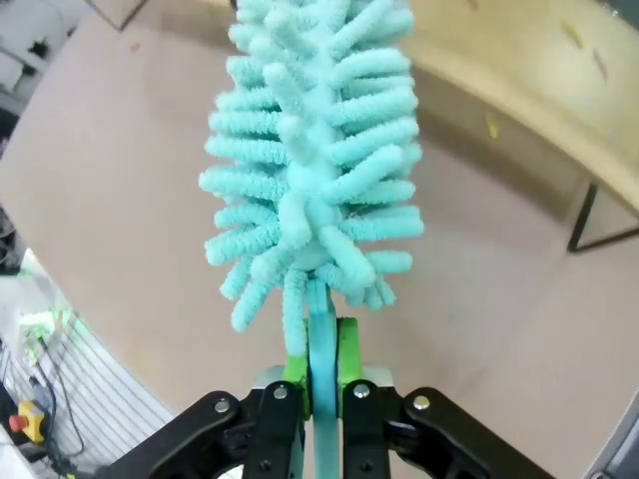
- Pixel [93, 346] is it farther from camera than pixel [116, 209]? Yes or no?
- Yes.
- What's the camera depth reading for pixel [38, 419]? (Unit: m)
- 0.592 m.
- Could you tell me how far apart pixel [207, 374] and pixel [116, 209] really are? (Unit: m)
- 0.274 m.
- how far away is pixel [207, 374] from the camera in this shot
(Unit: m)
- 0.418 m.
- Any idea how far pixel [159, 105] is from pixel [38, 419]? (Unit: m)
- 0.762 m.
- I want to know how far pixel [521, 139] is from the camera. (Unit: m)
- 0.373 m.
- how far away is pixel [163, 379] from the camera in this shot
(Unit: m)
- 0.429 m.
